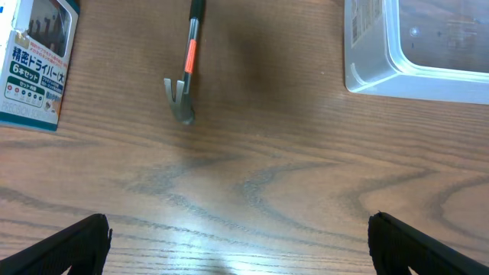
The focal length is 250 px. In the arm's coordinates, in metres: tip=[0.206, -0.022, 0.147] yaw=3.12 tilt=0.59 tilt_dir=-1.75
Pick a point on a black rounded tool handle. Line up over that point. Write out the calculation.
Black rounded tool handle: at (195, 15)
Going straight down, the gripper lands at: (228, 190)
Offset right in the picture ~ -0.039 m
Offset up in the picture ~ 0.174 m
Picture right, in the arm's axes = (cos(yaw), sin(yaw)) = (cos(3.12), sin(3.12)) = (-1.000, 0.022)
Picture up, in the arm's axes = (-sin(yaw), cos(yaw)) = (-0.022, -1.000)
Move = offset right * picture right + offset up * picture up = -0.039 * (-1.000, 0.022) + 0.174 * (-0.022, -1.000) = (0.035, -0.175) m
New position = tip + move = (0.206, -0.022) + (0.035, -0.175) = (0.241, -0.197) m
Length of the move = sqrt(0.035**2 + (-0.175)**2) = 0.178 m
Lined up before moving (within 0.02 m)? 0.178 >= 0.02, so no
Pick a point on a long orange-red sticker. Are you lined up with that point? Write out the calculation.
Long orange-red sticker: at (192, 46)
Going straight down, the gripper lands at: (228, 190)
Offset right in the picture ~ -0.039 m
Offset up in the picture ~ 0.137 m
Picture right, in the arm's axes = (cos(yaw), sin(yaw)) = (cos(3.12), sin(3.12)) = (-1.000, 0.022)
Picture up, in the arm's axes = (-sin(yaw), cos(yaw)) = (-0.022, -1.000)
Move = offset right * picture right + offset up * picture up = -0.039 * (-1.000, 0.022) + 0.137 * (-0.022, -1.000) = (0.036, -0.138) m
New position = tip + move = (0.206, -0.022) + (0.036, -0.138) = (0.242, -0.160) m
Length of the move = sqrt(0.036**2 + (-0.138)**2) = 0.143 m
Lined up (within 0.02 m)? 0.143 >= 0.02, so no
